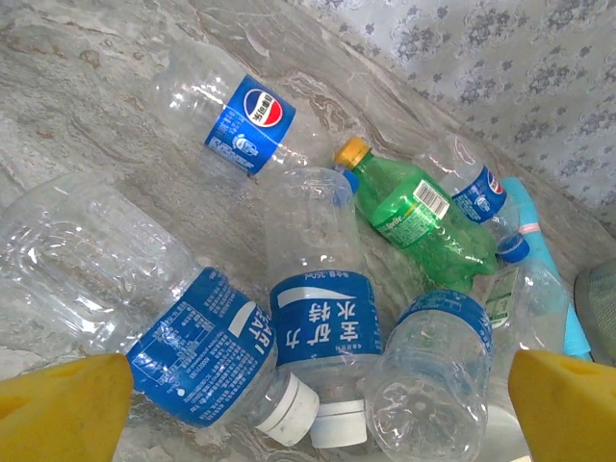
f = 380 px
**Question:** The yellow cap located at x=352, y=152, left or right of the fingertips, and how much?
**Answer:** 2.8 cm to the right

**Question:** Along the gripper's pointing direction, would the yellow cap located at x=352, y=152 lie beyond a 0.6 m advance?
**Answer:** no

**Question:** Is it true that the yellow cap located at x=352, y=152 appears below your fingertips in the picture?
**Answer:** no

